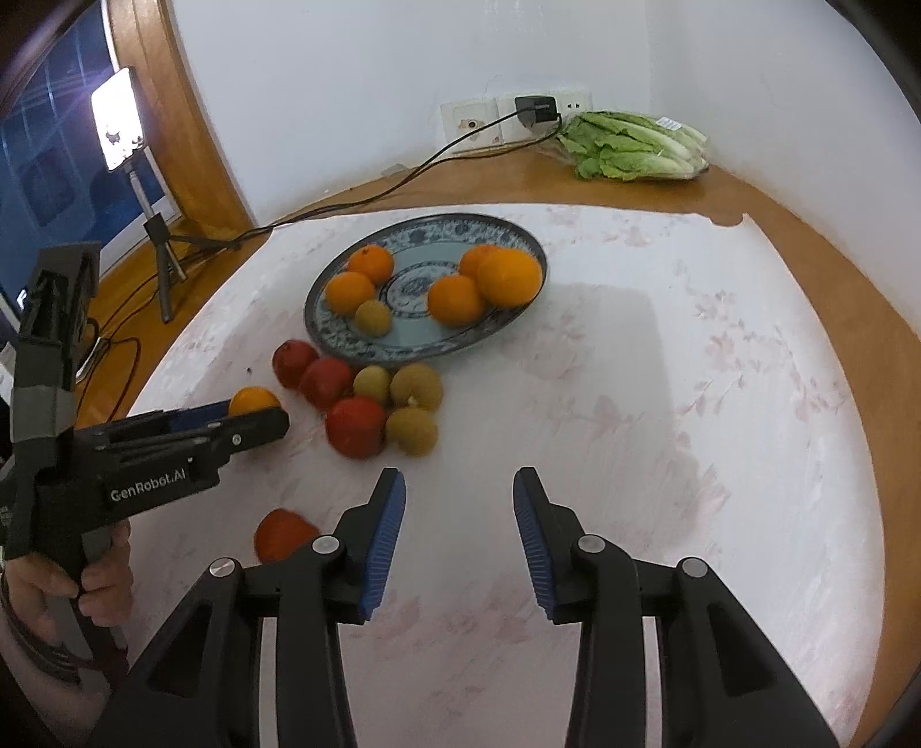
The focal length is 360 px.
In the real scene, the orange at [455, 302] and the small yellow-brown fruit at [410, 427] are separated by 3.1 inches, point to point.
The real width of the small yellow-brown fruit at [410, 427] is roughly 1.0 inches.
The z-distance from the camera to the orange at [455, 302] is 7.8 inches.
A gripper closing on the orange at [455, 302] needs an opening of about 1.3 inches.
